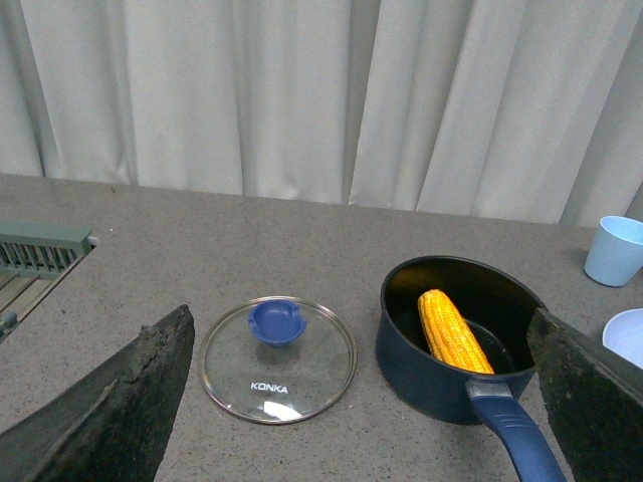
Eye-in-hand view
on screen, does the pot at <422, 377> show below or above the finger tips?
In the camera image, the pot at <422, 377> is below the finger tips.
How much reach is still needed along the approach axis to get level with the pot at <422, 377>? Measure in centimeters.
17.4 centimeters or so.
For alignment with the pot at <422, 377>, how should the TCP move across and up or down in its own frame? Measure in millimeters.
It's 81 millimeters to the right and 214 millimeters down in the gripper's frame.
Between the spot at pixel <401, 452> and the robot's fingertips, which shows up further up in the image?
In the image, the robot's fingertips appear further up.
